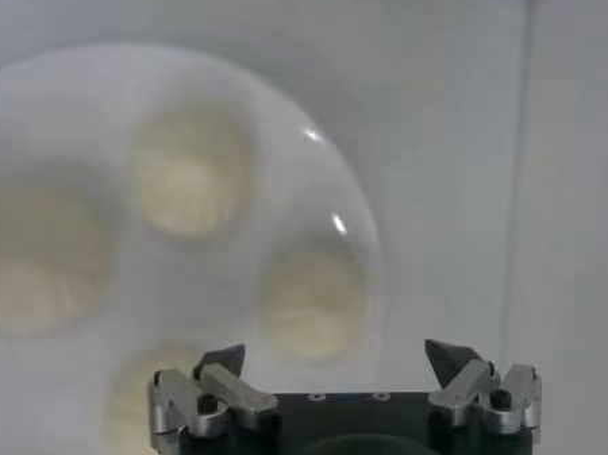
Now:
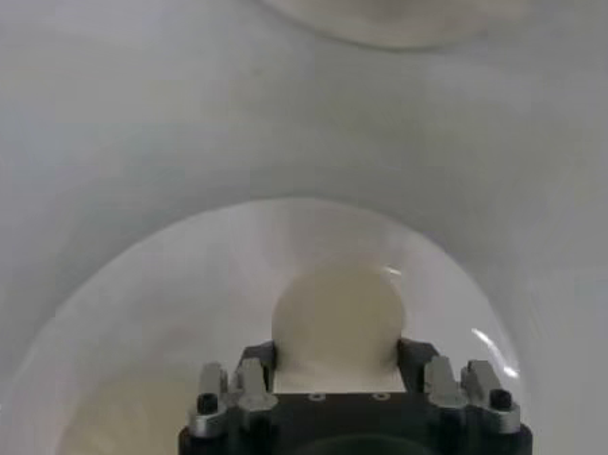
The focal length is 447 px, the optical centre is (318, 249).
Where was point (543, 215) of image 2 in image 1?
[397, 120]
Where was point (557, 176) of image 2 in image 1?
[408, 92]
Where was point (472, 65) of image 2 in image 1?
out of view
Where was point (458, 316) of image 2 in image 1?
[325, 180]
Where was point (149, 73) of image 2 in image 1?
out of view
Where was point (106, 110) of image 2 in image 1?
out of view
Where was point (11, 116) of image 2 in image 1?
out of view
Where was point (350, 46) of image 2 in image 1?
out of view
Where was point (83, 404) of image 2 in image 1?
out of view
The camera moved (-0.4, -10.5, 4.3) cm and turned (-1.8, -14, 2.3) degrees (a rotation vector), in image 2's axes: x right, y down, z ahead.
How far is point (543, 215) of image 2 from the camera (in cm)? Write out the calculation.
Match in image 1: (397, 120)
Lens distortion: small
Corrected for the turn = (397, 120) rotated by (1.8, 14, -2.3) degrees = (512, 88)
Shift in y = 88 − 215 = -127 px
Pixels from centre = 88 − 249 = -161 px
Depth = (focal length × move down − pixels from centre × move ahead) ÷ shift = (447 × (-10.5) − (-161) × 4.3) ÷ (-127) = (-4693.5 − (-692.3)) ÷ (-127) = -4001.2 ÷ (-127) = 31.5 cm
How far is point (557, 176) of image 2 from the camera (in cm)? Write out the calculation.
Match in image 1: (408, 92)
Lens distortion: small
Corrected for the turn = (408, 92) rotated by (1.8, 14, -2.3) degrees = (524, 56)
Shift in y = 56 − 176 = -120 px
Pixels from centre = 56 − 249 = -193 px
Depth = (focal length × move down − pixels from centre × move ahead) ÷ shift = (447 × (-10.5) − (-193) × 4.3) ÷ (-120) = (-4693.5 − (-829.9)) ÷ (-120) = -3863.6 ÷ (-120) = 32.2 cm
